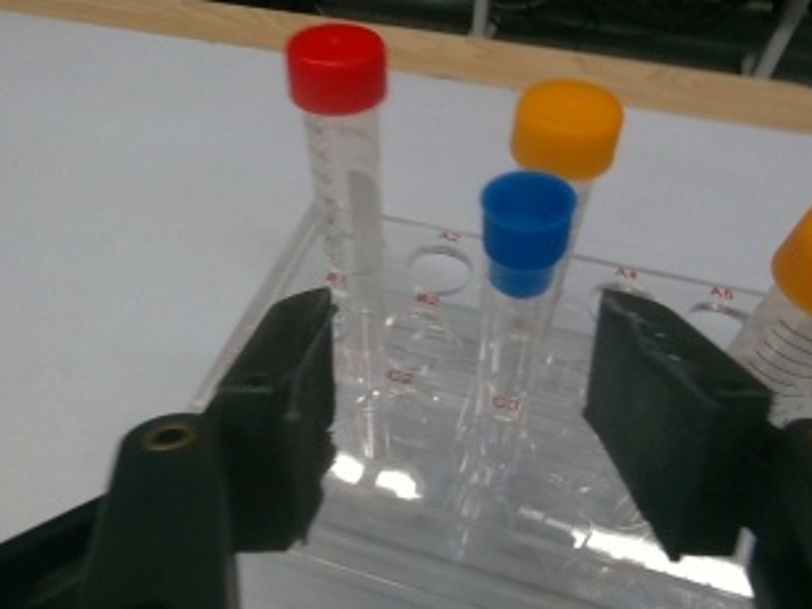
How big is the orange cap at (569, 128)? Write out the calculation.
Actual size ≈ 1.9 cm
Edge pixels: (517, 115), (615, 140)
Apparent size = √((615 − 517)² + (140 − 115)²) = 101 px
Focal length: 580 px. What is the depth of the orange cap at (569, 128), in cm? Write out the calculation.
Distance = focal length × actual size / apparent size = 580 × 1.9 / 101 = 10.9 cm
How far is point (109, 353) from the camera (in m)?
0.219
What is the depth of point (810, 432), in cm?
6.5
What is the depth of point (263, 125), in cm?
31.6
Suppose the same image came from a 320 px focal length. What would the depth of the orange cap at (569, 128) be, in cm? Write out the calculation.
Distance = focal length × actual size / apparent size = 320 × 1.9 / 101 = 6.0 cm
